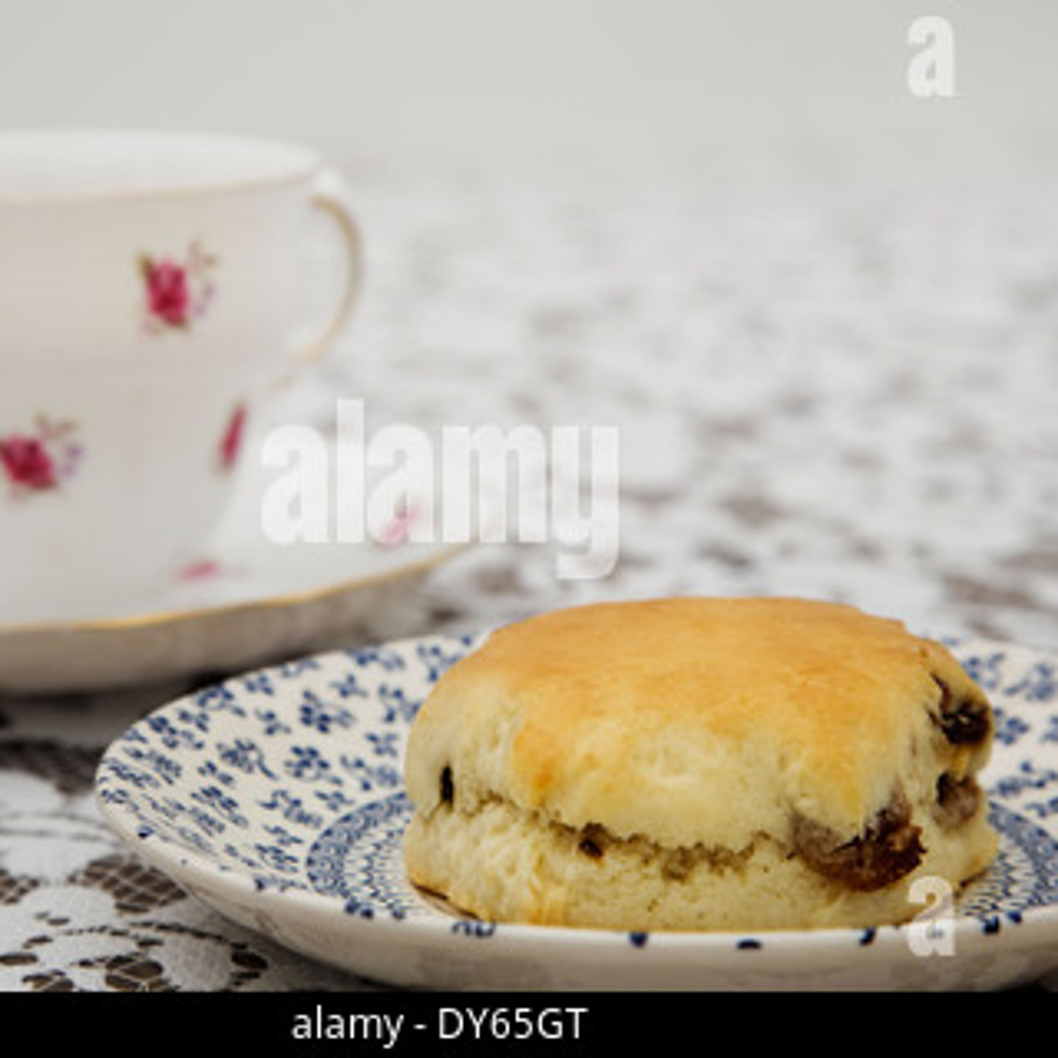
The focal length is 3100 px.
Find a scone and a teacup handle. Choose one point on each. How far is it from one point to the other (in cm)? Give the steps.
Scone: at (702, 772), depth ≈ 34.7 cm
Teacup handle: at (355, 269), depth ≈ 53.3 cm
Offset in the image plane ≈ 8.4 cm
Depth offset = 53.3 - 34.7 = 18.6 cm
Distance = sqrt(offset in the image plane^2 + depth offset^2) = sqrt(8.4^2 + 18.6^2) = 20.4 cm
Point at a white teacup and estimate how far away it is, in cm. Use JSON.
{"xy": [41, 345], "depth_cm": 45.8}
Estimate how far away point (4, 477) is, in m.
0.470
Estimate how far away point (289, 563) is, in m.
0.509
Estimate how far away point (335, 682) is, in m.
0.412
